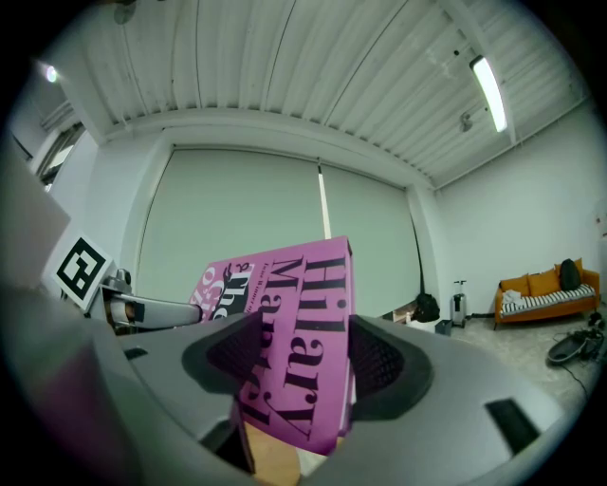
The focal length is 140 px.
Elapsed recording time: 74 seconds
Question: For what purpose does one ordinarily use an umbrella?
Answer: One ordinarily uses an umbrella to stay dry in the rain.

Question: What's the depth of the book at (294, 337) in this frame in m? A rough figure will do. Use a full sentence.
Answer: The distance from the camera to the book at (294, 337) comes out to 0.1 meters.

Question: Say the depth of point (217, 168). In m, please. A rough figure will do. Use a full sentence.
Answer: Relative to the camera, point (217, 168) sits at a depth of 1.2 meters.

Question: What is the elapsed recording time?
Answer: The elapsed recording time is 74 seconds.

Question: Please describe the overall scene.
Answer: A gripper holds a pink book with large black lettering in the foreground of a pale-walled room. Behind it are large, light green coverings resembling window blinds, beneath a white ribbed ceiling with a bright tube light. An orange sofa with cushions and a striped cover stands against the wall on the right.

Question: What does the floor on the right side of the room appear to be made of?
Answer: Concrete or a similar stone-like material

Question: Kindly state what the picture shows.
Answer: The picture shows a wide-angle view of a gripper holding a pink book in a room with pale walls and an orange sofa.

